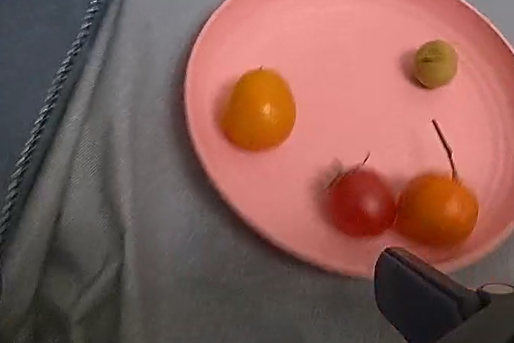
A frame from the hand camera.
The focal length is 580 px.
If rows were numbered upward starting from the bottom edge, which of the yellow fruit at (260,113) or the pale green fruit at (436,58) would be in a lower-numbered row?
The yellow fruit
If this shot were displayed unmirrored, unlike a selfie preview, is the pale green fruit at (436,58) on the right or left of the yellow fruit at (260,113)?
Right
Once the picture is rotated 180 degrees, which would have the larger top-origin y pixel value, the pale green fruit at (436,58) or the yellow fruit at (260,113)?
The pale green fruit
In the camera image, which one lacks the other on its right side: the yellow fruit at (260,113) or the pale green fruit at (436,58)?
The pale green fruit
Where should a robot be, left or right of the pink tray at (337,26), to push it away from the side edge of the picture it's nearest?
Right
